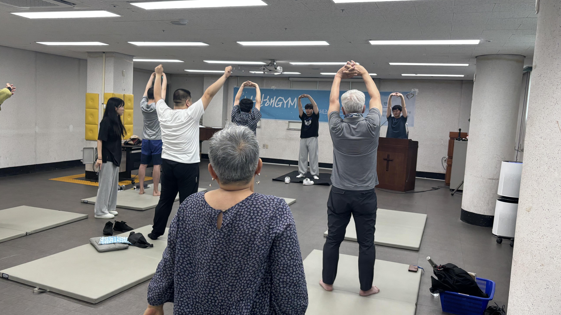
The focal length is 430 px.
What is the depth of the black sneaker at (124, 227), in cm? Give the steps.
Edge pixels: (113, 225), (133, 229)
Actual size across the line of sight ≈ 22.8 cm
Apparent size = √((133 - 113)² + (229 - 225)²) = 20 px
Depth = focal length · actual size / apparent size = 430 · 22.8 / 20 = 490.2 cm
